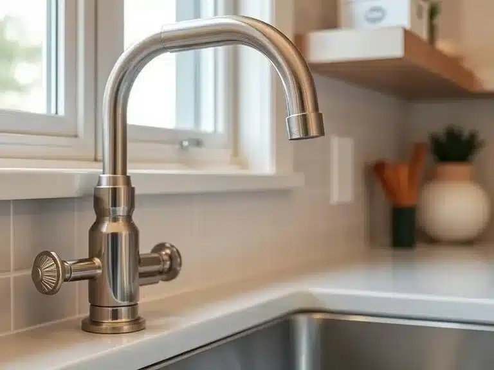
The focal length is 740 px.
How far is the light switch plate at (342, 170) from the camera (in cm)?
163.8
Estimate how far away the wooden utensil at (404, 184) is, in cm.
178.0
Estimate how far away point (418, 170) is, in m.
1.82
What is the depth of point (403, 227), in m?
1.78
